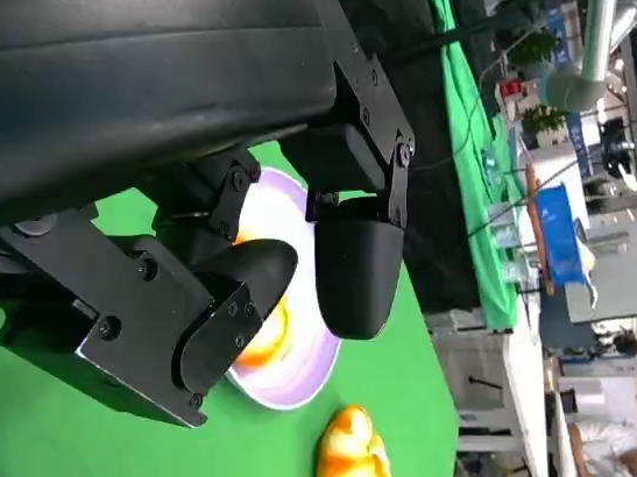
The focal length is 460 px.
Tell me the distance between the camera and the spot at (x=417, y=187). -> I'd estimate 39.4 inches.
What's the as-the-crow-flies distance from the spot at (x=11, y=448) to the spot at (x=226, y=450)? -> I'd say 5.5 inches.
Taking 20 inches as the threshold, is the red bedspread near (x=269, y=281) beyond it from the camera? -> This photo doesn't show any red bedspread.
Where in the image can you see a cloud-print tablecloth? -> I don't see any cloud-print tablecloth in this image.
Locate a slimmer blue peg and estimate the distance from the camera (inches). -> I can't spot any slimmer blue peg.
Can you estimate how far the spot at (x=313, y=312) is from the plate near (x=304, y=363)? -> Around 2.1 inches.
